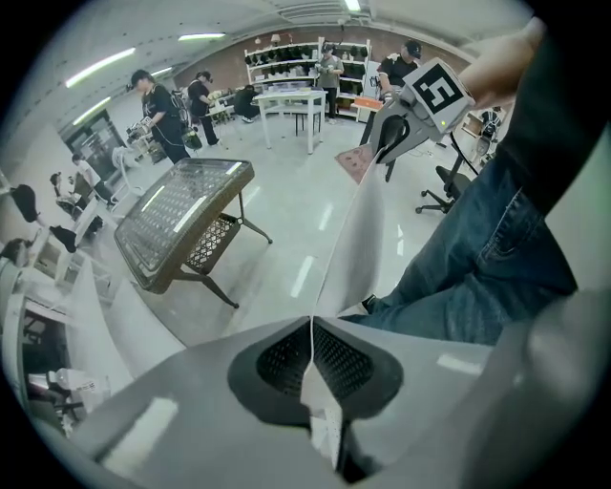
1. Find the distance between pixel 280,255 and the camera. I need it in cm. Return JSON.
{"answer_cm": 107.7}
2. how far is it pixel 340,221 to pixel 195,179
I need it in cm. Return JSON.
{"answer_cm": 107.7}
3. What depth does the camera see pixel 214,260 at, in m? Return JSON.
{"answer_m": 0.695}
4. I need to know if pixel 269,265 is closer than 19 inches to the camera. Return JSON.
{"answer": false}
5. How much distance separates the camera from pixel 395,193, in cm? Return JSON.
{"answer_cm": 142.5}
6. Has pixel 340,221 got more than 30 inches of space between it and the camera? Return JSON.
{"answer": true}
